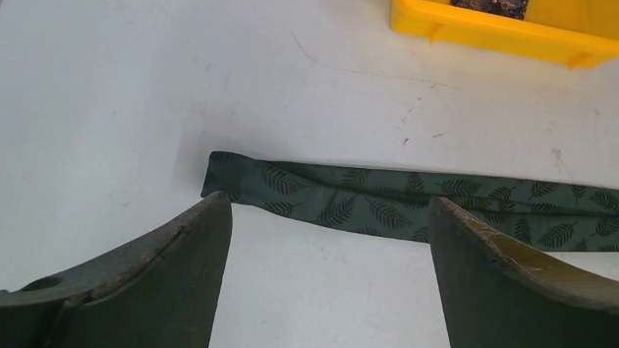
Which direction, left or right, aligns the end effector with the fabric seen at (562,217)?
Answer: right
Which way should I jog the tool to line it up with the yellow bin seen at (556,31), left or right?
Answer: right
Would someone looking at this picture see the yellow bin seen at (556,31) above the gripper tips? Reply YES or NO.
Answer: YES
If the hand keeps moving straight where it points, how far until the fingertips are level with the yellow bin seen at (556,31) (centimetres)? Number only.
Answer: 22.8
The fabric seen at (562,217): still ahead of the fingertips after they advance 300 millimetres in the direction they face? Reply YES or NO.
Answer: NO
